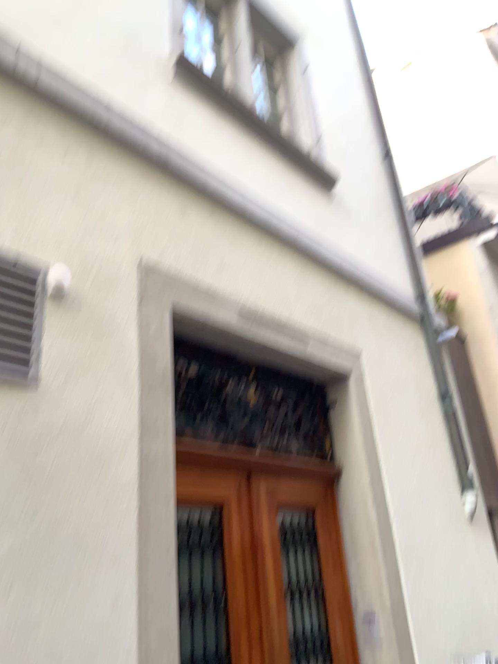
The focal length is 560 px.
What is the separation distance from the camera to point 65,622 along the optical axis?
5.90 ft

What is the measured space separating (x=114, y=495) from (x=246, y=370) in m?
1.40

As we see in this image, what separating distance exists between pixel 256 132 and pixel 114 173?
5.60 ft

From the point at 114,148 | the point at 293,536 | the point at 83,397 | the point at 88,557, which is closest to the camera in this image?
the point at 88,557

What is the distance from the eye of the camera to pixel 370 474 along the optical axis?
3.59 meters

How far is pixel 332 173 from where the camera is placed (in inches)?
189

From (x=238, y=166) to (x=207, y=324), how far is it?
129 centimetres

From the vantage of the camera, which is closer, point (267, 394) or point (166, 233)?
point (166, 233)

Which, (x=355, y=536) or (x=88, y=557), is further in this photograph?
(x=355, y=536)

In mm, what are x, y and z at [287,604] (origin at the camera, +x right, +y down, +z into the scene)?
(211, 1528, 3096)

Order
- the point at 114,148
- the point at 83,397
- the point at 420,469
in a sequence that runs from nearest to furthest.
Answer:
the point at 83,397 < the point at 114,148 < the point at 420,469

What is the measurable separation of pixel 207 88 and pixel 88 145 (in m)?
1.36

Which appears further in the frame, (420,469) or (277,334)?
(420,469)

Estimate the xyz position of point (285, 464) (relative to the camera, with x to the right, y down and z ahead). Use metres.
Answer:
(0.21, 0.79, 3.28)

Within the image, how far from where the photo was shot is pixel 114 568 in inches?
78.8

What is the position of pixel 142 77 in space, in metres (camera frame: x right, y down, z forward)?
(-0.62, -1.46, 3.21)

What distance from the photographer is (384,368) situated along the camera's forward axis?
4348 mm

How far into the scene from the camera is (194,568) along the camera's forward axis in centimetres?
273

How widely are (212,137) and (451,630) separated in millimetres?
3643

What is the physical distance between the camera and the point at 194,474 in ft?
9.25

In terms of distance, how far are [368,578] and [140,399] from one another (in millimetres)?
1919

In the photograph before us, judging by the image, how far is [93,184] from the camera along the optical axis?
259 cm

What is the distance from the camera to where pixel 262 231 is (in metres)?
3.60
